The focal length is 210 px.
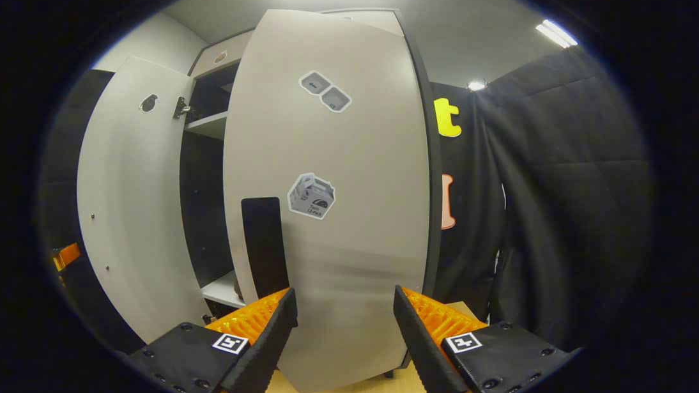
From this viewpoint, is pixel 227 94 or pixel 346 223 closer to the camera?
pixel 346 223

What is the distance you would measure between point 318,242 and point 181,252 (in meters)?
0.352

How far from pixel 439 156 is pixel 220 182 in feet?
1.822

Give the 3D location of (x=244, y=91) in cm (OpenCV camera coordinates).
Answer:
(-14.8, -17.4, 22.6)

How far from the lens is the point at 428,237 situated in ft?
0.858

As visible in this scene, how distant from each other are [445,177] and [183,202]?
1106 millimetres

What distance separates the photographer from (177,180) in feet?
1.095

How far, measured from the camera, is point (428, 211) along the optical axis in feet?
0.835

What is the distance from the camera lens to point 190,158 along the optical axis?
377 millimetres

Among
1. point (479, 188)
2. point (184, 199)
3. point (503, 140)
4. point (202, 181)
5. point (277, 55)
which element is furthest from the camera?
point (479, 188)

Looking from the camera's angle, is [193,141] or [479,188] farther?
[479,188]

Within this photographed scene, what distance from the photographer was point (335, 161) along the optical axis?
0.238m

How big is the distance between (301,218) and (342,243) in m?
0.060

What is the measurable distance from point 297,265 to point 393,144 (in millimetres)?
212

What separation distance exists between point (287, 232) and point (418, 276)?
7.60 inches

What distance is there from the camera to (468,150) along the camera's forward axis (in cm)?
101.4

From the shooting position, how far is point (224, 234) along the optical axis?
506 mm

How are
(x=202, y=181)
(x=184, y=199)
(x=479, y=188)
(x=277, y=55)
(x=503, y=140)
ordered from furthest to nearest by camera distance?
(x=479, y=188)
(x=503, y=140)
(x=202, y=181)
(x=184, y=199)
(x=277, y=55)

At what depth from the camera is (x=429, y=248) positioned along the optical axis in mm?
262

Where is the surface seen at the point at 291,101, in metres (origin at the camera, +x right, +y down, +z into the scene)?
(-0.074, -0.142, 0.232)

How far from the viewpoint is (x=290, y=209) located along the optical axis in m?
0.234

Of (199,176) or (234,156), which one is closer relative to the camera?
(234,156)

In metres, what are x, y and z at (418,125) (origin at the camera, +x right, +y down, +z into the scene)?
(0.092, -0.109, 0.248)
